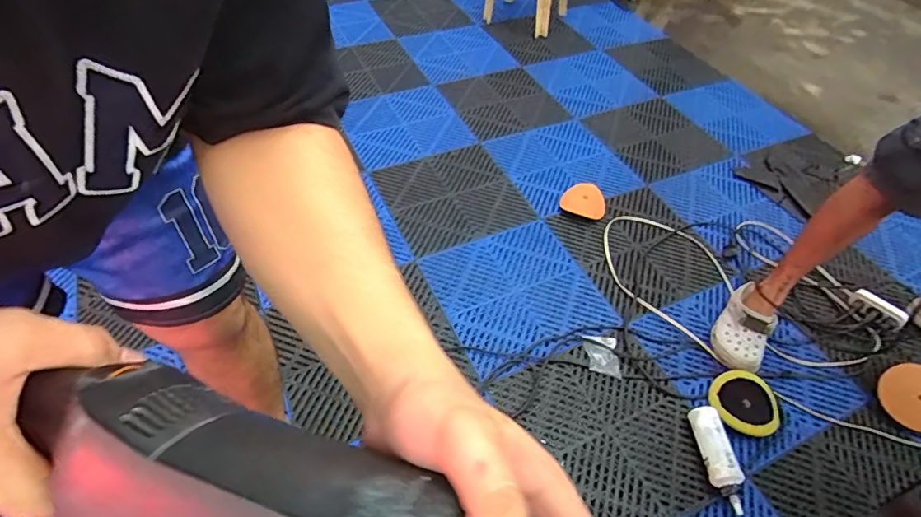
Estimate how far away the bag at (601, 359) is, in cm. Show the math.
Edge pixels: (602, 336), (602, 374)
Physical size: about 8.9 cm
Size in pixels = 374 - 336 = 38 px
Focal length: about 490 px
Distance = focal length * physical size / size in pixels = 490 * 8.9 / 38 = 114.8 cm
